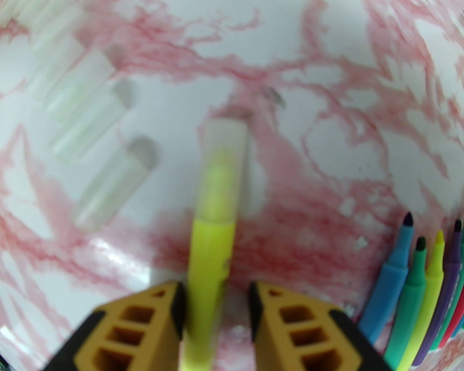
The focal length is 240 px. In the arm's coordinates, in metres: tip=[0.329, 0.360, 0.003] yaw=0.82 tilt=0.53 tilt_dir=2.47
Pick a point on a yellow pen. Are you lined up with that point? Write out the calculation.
Yellow pen: pixel (212, 232)
Spot straight below the gripper: (222, 295)
Error right in the image ~ -0.003 m
Error up in the image ~ 0.029 m
Image right, in the arm's axes = (cos(yaw), sin(yaw)) = (cos(0.82), sin(0.82)) = (0.682, 0.731)
Image up, in the arm's axes = (-sin(yaw), cos(yaw)) = (-0.731, 0.682)
Move = error right * image right + error up * image up = -0.003 * (0.682, 0.731) + 0.029 * (-0.731, 0.682) = (-0.023, 0.018) m
New position = tip + move = (0.329, 0.360) + (-0.023, 0.018) = (0.306, 0.378) m
Length of the move = sqrt((-0.023)**2 + 0.018**2) = 0.029 m
Lined up (within 0.02 m)? 0.029 >= 0.02, so no
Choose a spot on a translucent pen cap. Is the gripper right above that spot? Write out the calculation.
Translucent pen cap: pixel (224, 144)
Spot straight below the gripper: (222, 295)
Error right in the image ~ 0.002 m
Error up in the image ~ 0.059 m
Image right, in the arm's axes = (cos(yaw), sin(yaw)) = (cos(0.82), sin(0.82)) = (0.682, 0.731)
Image up, in the arm's axes = (-sin(yaw), cos(yaw)) = (-0.731, 0.682)
Move = error right * image right + error up * image up = 0.002 * (0.682, 0.731) + 0.059 * (-0.731, 0.682) = (-0.042, 0.042) m
New position = tip + move = (0.329, 0.360) + (-0.042, 0.042) = (0.287, 0.402) m
Length of the move = sqrt((-0.042)**2 + 0.042**2) = 0.059 m
Lined up (within 0.02 m)? 0.059 >= 0.02, so no
